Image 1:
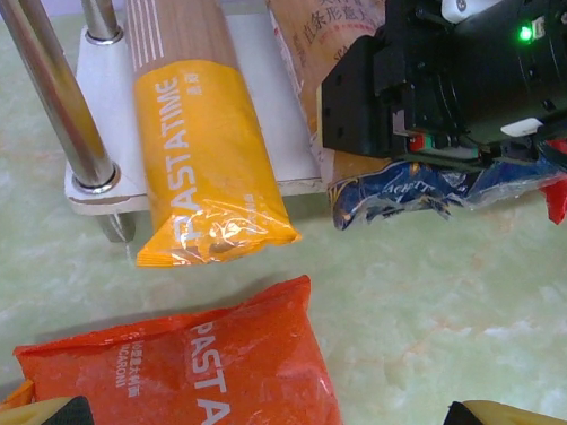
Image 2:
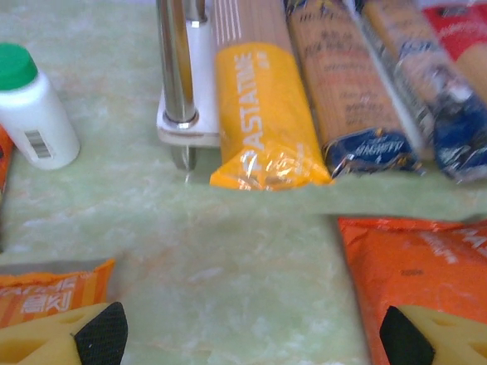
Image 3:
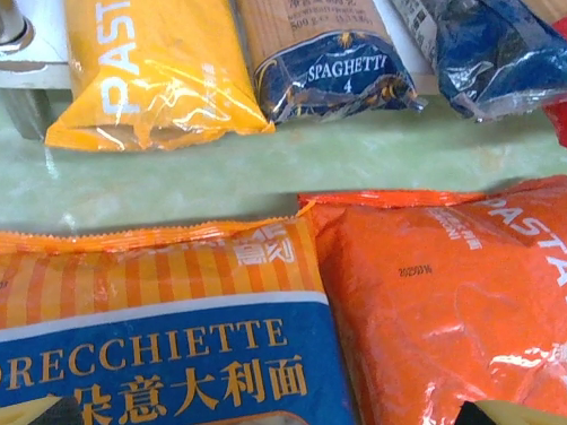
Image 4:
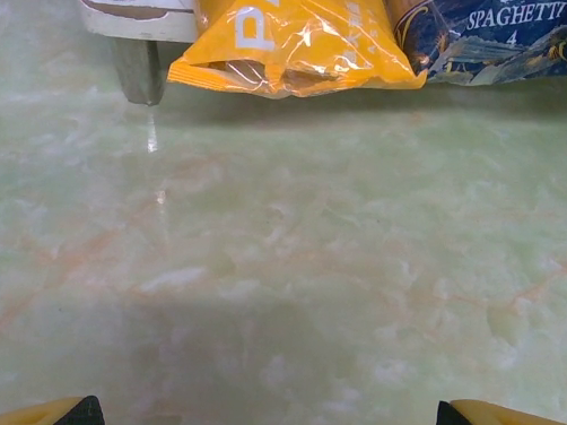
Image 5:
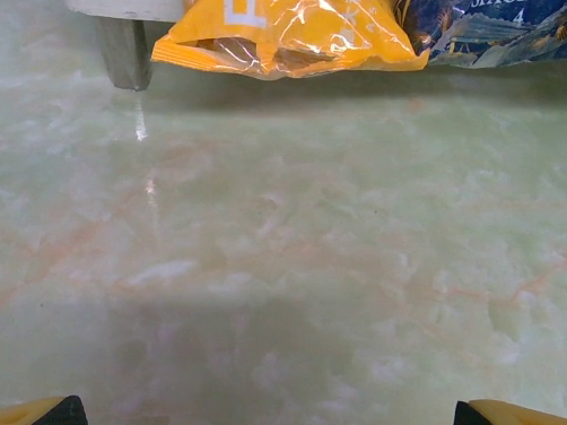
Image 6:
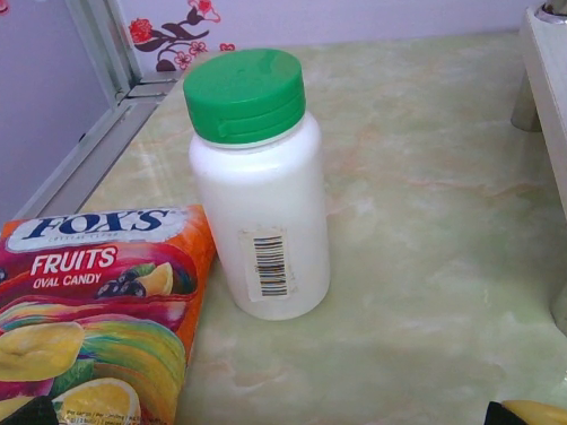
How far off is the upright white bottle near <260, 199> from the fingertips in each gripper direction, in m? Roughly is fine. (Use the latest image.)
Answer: 0.00 left, then 0.01 up, then 0.07 forward
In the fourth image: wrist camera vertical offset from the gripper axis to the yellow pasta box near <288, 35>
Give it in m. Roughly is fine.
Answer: 0.06 up
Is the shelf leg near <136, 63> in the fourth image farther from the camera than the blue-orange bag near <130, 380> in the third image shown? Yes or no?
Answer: Yes.
